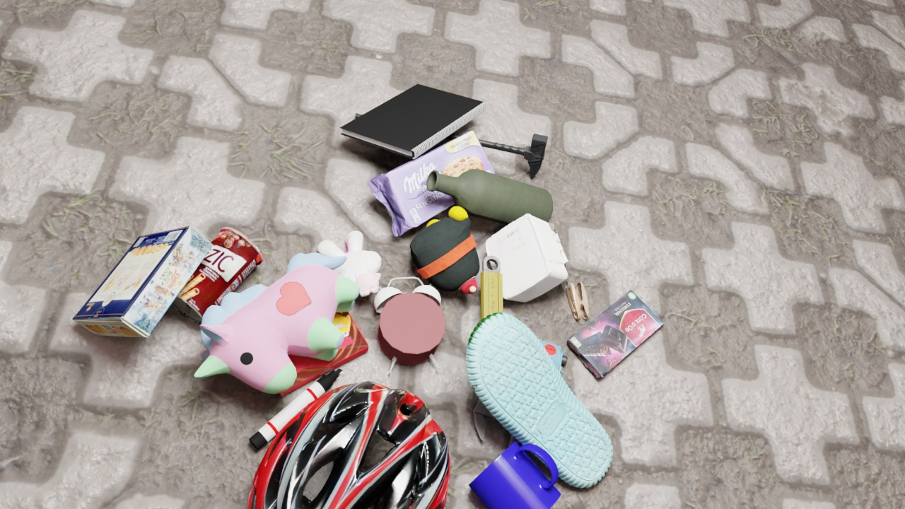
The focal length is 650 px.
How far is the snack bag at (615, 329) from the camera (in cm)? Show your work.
Opposite edges: (583, 364), (649, 307)
Physical size ~ 13.1 cm
Apparent size = sqrt((649 - 583)**2 + (364 - 307)**2) = 87 px
Depth = focal length * physical size / apparent size = 650 * 13.1 / 87 = 97.9 cm
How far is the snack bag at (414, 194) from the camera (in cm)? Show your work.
Opposite edges: (385, 207), (486, 155)
Physical size ~ 17.9 cm
Apparent size = sqrt((486 - 385)**2 + (207 - 155)**2) = 114 px
Depth = focal length * physical size / apparent size = 650 * 17.9 / 114 = 102.1 cm
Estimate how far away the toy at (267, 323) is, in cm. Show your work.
Opposite edges: (195, 377), (357, 284)
Physical size ~ 23.9 cm
Apparent size = sqrt((357 - 195)**2 + (377 - 284)**2) = 187 px
Depth = focal length * physical size / apparent size = 650 * 23.9 / 187 = 83.1 cm
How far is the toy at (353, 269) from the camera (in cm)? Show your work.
Opposite edges: (326, 240), (376, 292)
Physical size ~ 10.6 cm
Apparent size = sqrt((376 - 326)**2 + (292 - 240)**2) = 72 px
Depth = focal length * physical size / apparent size = 650 * 10.6 / 72 = 95.7 cm
